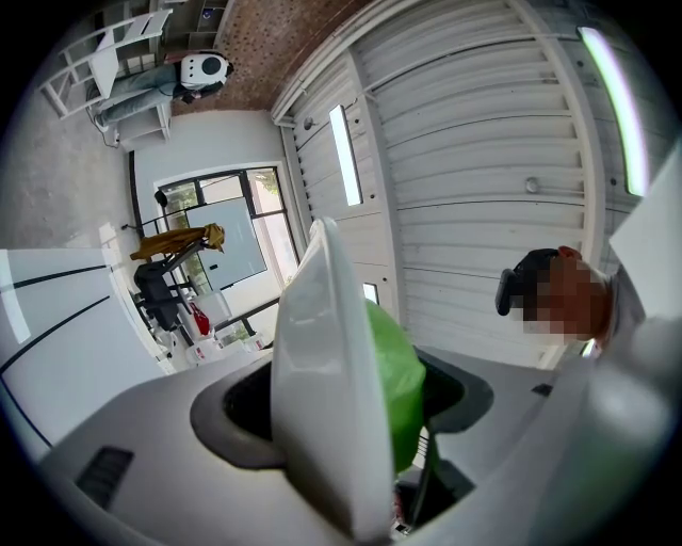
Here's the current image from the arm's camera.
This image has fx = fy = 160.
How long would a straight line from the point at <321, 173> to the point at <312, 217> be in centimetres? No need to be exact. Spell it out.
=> eighty-seven centimetres
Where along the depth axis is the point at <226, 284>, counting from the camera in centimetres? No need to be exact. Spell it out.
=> two hundred one centimetres
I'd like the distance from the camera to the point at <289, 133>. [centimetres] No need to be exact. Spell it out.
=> two hundred forty-four centimetres
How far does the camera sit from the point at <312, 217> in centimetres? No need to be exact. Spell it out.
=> three hundred five centimetres
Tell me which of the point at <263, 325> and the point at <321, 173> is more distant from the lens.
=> the point at <263, 325>
